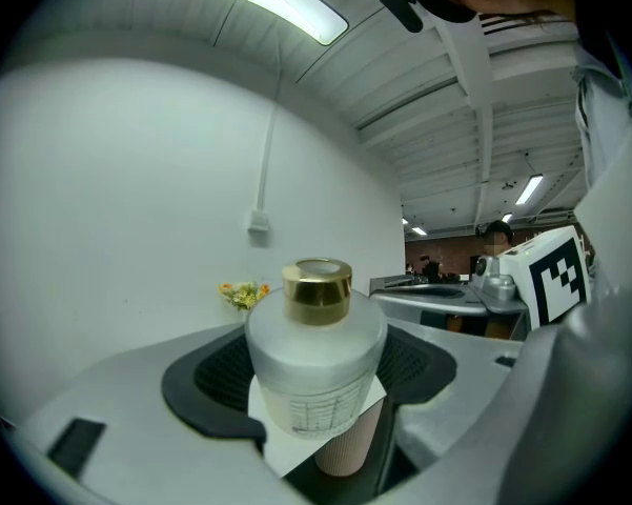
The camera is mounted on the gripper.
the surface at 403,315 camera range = 122 millimetres.
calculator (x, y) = Not in view.
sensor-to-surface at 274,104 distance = 781 millimetres.
